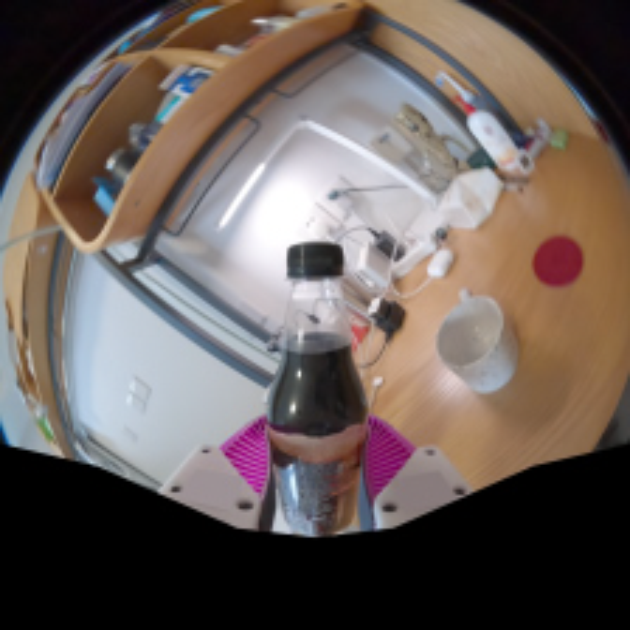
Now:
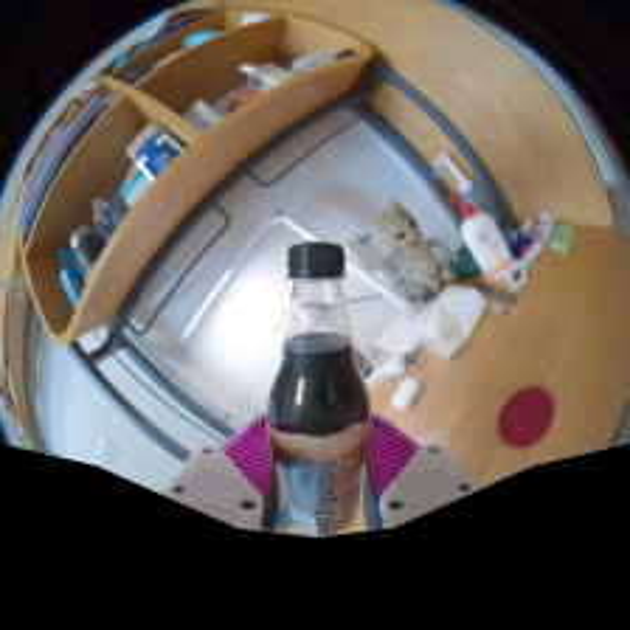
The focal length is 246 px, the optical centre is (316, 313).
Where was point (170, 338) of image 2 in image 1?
[203, 245]
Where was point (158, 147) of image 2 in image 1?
[191, 76]
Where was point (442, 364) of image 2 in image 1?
[470, 235]
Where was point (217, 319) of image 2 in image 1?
[251, 219]
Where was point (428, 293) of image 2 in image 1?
[448, 182]
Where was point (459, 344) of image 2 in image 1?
[483, 217]
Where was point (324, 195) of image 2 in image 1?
[341, 107]
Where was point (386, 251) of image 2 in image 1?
[405, 149]
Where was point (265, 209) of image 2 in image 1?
[290, 116]
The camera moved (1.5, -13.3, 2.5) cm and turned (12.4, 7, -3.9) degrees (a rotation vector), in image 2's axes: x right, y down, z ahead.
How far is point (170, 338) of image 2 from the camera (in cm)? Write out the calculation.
Match in image 1: (203, 245)
Lens distortion: too large to triangulate
Depth by eye ≈ 52.6 cm
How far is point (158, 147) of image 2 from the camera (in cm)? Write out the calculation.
Match in image 1: (191, 76)
Lens distortion: too large to triangulate
Depth by eye ≈ 25.1 cm
